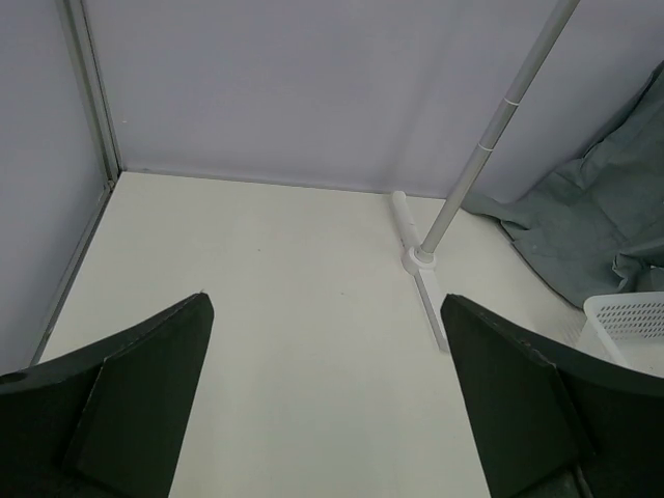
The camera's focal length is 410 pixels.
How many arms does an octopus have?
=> An octopus has eight arms.
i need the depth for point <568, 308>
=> About 28.8 inches from the camera.
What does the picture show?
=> Two dark gripper fingers reach over a white surface with a grey pole on a white base, a crumpled dark grey-green cloth and part of a white basket.
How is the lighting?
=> The lighting is soft and rather dim, with no harsh shadows.
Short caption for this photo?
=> Gripper over a white tabletop
